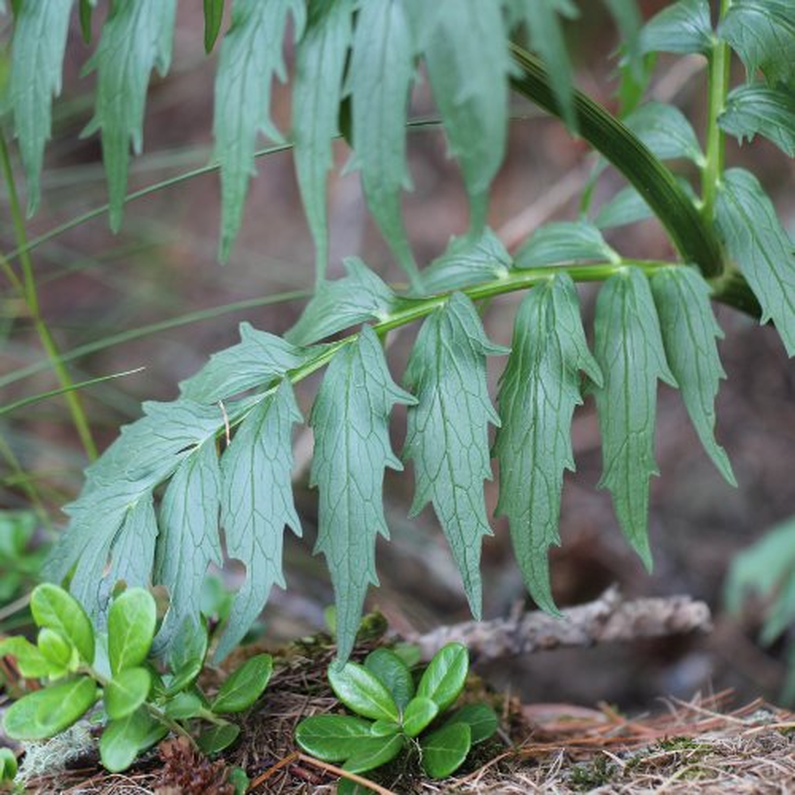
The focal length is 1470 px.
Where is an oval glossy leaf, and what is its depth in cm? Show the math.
Position in the image: (131, 628)
Edges: (115, 674), (139, 589)
Apparent size = √((139 − 115)² + (674 − 589)²) = 88 px
Real size ≈ 1.5 cm
Depth = focal length × real size ÷ apparent size = 1470 × 1.5 ÷ 88 = 25.1 cm
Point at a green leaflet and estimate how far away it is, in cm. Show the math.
Position in the image: (539, 423)
Edges: (536, 601), (552, 277)
Apparent size = √((552 − 536)² + (601 − 277)²) = 324 px
Real size ≈ 5.8 cm
Depth = focal length × real size ÷ apparent size = 1470 × 5.8 ÷ 324 = 26.3 cm
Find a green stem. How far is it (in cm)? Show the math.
Position in the image: (630, 166)
Edges: (511, 45), (722, 271)
Apparent size = √((722 − 511)² + (271 − 45)²) = 309 px
Real size ≈ 5.9 cm
Depth = focal length × real size ÷ apparent size = 1470 × 5.9 ÷ 309 = 28.1 cm
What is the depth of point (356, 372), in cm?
26.3
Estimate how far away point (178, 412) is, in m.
0.270
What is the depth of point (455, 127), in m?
0.214
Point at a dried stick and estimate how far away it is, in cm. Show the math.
Position in the image: (573, 627)
Edges: (407, 639), (706, 611)
Apparent size = √((706 − 407)² + (639 − 611)²) = 300 px
Real size ≈ 6.5 cm
Depth = focal length × real size ÷ apparent size = 1470 × 6.5 ÷ 300 = 31.9 cm
